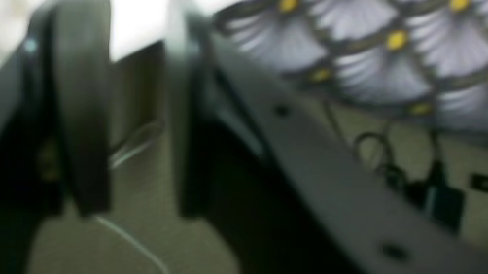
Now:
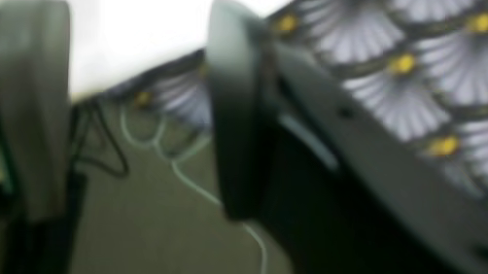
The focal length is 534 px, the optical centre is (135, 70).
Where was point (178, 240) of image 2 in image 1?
out of view
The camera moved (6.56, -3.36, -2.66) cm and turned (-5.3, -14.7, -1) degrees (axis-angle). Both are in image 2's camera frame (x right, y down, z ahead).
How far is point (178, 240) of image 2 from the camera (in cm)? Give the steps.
Same point in image 1: out of view, so can't triangulate
Depth ≈ 94.4 cm
